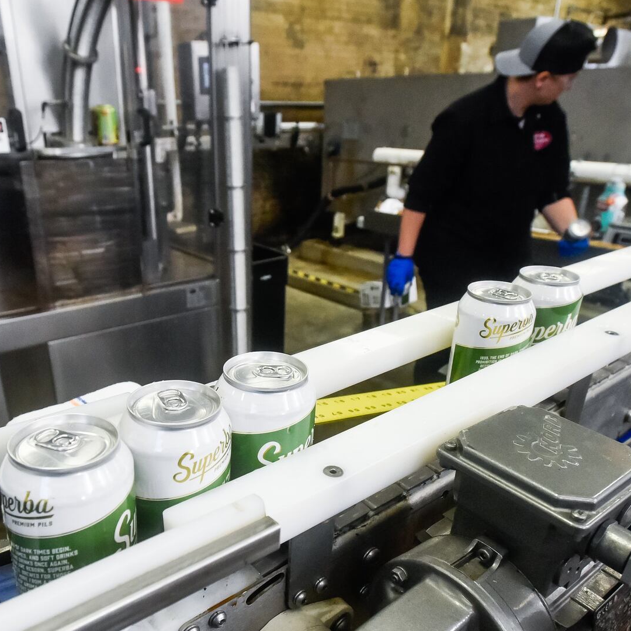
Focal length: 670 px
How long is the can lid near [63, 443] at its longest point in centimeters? 6.3 centimetres
